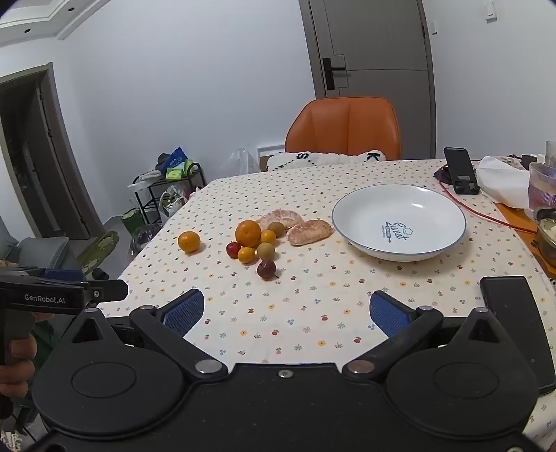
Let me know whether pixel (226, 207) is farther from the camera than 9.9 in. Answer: Yes
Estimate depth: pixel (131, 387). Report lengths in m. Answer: 0.042 m
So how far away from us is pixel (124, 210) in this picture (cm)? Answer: 240.1 cm
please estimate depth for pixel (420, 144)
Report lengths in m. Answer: 1.696 m
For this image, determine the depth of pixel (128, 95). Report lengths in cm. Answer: 173.3 cm
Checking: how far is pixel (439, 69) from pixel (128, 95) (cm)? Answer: 244.8 cm
